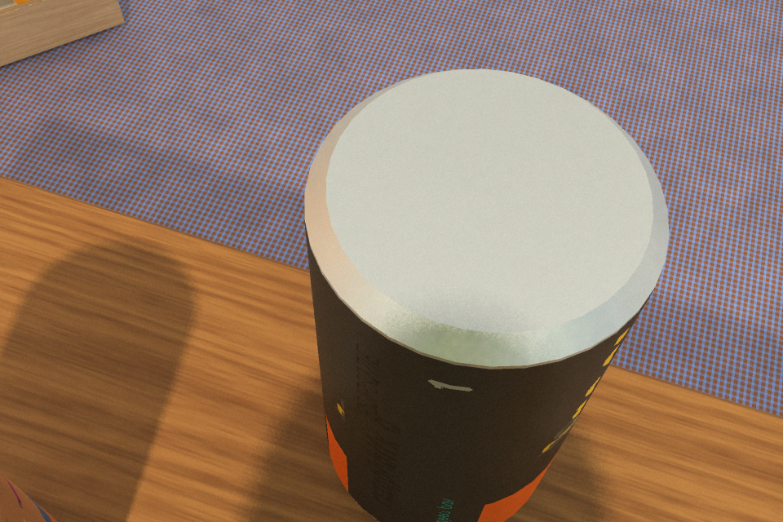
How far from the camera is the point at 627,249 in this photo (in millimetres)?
141

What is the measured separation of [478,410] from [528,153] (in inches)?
1.87

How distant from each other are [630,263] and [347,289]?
1.88 inches

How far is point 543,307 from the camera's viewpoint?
0.134 metres

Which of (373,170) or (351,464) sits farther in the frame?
(351,464)

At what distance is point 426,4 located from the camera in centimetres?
161.2

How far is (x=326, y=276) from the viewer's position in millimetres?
140

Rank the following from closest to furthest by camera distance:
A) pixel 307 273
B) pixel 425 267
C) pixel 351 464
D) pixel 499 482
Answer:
1. pixel 425 267
2. pixel 499 482
3. pixel 351 464
4. pixel 307 273

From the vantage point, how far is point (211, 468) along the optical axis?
24.2 centimetres

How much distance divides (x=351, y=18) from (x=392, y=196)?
59.51 inches

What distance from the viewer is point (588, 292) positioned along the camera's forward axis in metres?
0.136

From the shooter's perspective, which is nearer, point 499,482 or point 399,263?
point 399,263

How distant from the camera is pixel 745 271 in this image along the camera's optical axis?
1305 millimetres

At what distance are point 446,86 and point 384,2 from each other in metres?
1.527

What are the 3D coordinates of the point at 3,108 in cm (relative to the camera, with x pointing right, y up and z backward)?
(-67.5, 26.5, -143.9)

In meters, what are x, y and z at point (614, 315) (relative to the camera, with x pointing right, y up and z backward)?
(0.037, -0.009, -0.136)

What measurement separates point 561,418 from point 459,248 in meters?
0.049

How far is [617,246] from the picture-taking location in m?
0.141

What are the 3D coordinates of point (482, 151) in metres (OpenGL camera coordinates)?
(0.017, 0.020, -0.151)

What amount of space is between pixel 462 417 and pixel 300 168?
1261mm

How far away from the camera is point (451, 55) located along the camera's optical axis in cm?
153.9

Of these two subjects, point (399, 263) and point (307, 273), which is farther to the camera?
point (307, 273)

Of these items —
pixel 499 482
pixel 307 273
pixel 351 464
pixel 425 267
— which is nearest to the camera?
pixel 425 267
